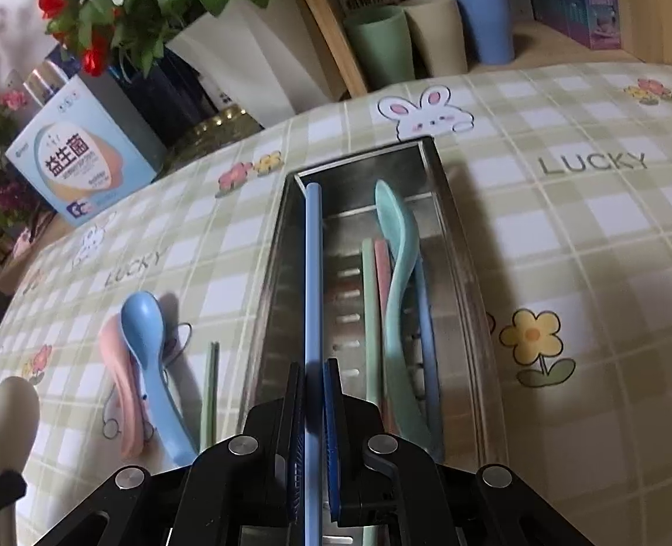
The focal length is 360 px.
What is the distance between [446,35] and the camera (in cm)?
34.1

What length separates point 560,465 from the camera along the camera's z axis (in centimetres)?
10.8

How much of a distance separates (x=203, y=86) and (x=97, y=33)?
340 mm

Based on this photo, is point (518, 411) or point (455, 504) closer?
point (455, 504)

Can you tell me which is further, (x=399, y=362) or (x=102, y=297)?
(x=102, y=297)

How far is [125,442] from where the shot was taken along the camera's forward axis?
0.184 metres

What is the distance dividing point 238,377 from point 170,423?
4.7 cm

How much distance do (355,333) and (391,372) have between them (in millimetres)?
37

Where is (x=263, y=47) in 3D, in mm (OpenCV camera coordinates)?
(-72, -238, 322)

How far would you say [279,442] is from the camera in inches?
3.17

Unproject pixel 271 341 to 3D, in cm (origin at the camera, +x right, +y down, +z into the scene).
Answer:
(-2.8, 3.0, 15.6)

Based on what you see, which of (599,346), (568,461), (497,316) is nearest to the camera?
(568,461)

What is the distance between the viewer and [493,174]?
0.730 ft

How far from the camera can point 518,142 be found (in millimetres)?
235

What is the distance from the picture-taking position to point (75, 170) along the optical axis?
0.506m

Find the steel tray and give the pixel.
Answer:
[465, 275]

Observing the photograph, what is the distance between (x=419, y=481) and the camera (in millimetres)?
65

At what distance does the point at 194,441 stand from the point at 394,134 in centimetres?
27.9

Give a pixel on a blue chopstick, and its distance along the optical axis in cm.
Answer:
[313,263], 13.9 cm

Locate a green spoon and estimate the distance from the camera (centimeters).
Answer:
(398,275), 16.8 centimeters
